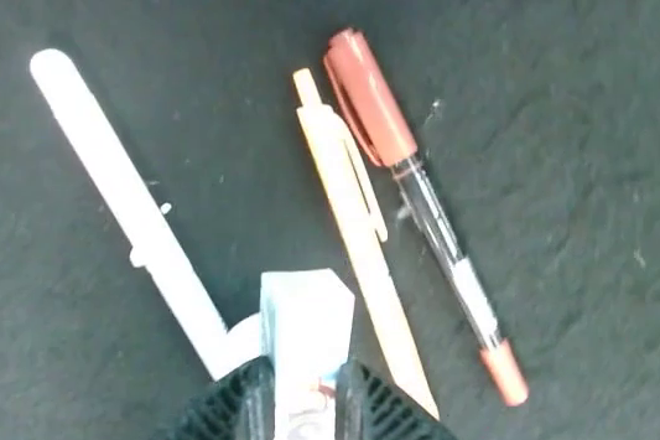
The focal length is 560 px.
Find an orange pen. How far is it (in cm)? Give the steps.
Location: (359, 241)
Endpoints: (345, 252), (385, 238)
Size in pixels = sqrt((385 - 345)^2 + (252 - 238)^2) = 42 px
True size ≈ 1.6 cm
Depth = focal length * true size / size in pixels = 560 * 1.6 / 42 = 21.3 cm
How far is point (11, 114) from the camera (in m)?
0.19
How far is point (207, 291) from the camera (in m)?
0.21
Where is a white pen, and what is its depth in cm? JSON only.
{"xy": [130, 205], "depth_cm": 20.0}
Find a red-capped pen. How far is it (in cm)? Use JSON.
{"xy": [427, 210], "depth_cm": 20.3}
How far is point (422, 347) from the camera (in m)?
0.22
